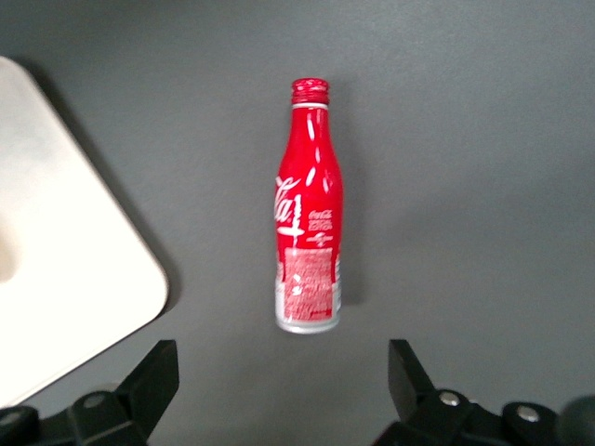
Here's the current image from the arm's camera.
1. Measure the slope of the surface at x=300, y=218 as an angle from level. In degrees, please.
Roughly 6 degrees
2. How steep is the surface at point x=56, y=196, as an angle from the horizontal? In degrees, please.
Roughly 1 degree
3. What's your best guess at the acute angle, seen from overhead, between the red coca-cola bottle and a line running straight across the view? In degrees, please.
Roughly 90 degrees
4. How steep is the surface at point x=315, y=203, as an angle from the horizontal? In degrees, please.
Roughly 14 degrees
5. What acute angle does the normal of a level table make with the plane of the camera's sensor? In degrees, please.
Roughly 80 degrees
